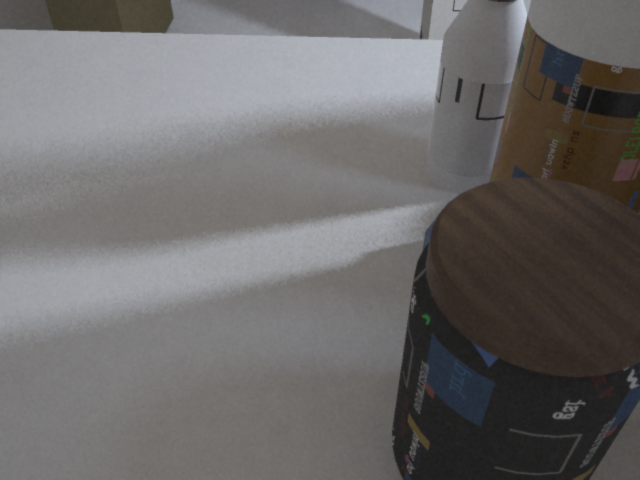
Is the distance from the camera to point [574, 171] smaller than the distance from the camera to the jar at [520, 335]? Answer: nope
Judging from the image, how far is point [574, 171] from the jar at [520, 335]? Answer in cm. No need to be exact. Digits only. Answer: 12
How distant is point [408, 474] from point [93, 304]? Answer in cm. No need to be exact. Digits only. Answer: 20
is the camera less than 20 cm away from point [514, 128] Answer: nope
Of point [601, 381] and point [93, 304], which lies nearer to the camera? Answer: point [601, 381]
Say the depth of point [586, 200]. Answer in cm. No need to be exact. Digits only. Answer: 21
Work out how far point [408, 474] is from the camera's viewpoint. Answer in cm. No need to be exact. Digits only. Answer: 26
